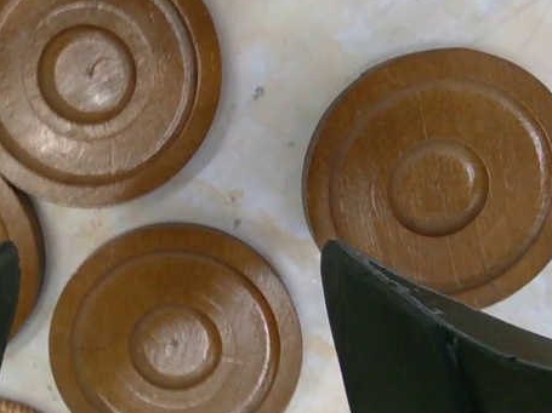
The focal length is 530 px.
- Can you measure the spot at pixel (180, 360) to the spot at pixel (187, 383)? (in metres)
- 0.011 metres
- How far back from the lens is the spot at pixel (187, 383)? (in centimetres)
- 23.2 centimetres
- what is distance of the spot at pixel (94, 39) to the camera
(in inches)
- 7.8 inches
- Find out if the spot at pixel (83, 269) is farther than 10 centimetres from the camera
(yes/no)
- yes
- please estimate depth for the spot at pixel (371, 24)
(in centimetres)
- 21.9 centimetres
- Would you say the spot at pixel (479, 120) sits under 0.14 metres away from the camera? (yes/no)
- no
